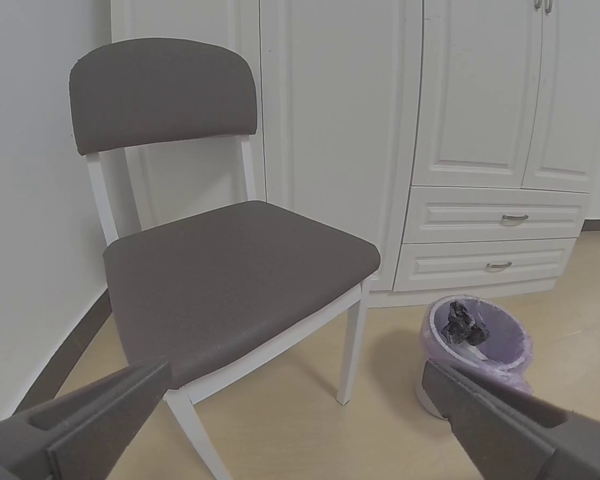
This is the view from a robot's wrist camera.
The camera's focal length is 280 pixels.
what depth is point <508, 89> at
[inches] No need to be exact. Say it as you would aloud.
Twenty-four inches.
what depth is point <527, 108> at
[inches] No need to be exact. Say it as you would aloud.
Twenty-five inches.
what depth is point <159, 124> at
[inches] No need to be exact. Say it as you would aloud.
Eighteen inches.
what depth is point <183, 297> at
[inches] No need to be exact. Say it as you would aloud.
Thirteen inches.
what depth is point <279, 454> at
[inches] No need to be exact. Say it as you would aloud.
Twenty-one inches.
